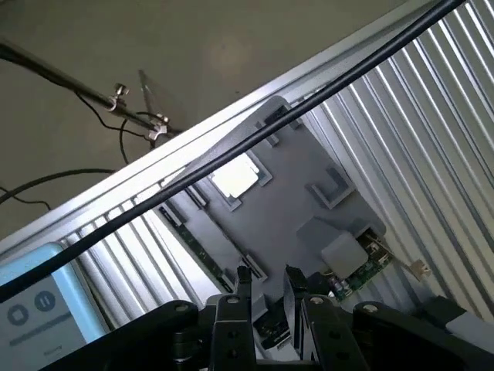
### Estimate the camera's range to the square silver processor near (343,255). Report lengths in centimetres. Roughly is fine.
around 23 cm

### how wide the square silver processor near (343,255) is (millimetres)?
around 28 mm

